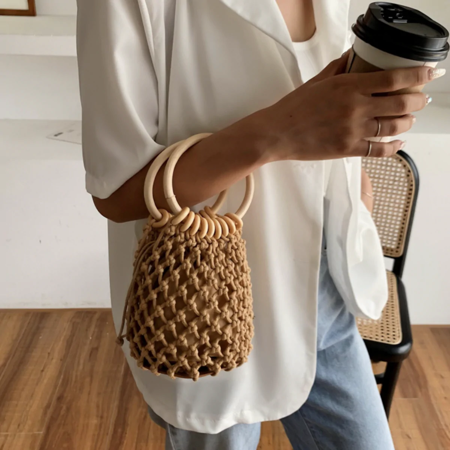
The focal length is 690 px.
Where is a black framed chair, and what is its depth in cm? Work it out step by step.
Location: (395, 248)
Endpoints: (387, 416), (395, 155)
Size in pixels = sqrt((395 - 387)^2 + (416 - 155)^2) = 261 px
Actual size ≈ 64.5 cm
Distance from the camera = focal length * actual size / size in pixels = 690 * 64.5 / 261 = 170.5 cm
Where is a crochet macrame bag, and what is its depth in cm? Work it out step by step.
Location: (189, 285)
Endpoints: (189, 139), (189, 376)
Size in pixels = 376 - 139 = 237 px
Actual size ≈ 30.8 cm
Distance from the camera = focal length * actual size / size in pixels = 690 * 30.8 / 237 = 89.7 cm
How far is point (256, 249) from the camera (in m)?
1.032
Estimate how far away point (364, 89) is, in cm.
81.5
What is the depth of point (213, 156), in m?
0.889
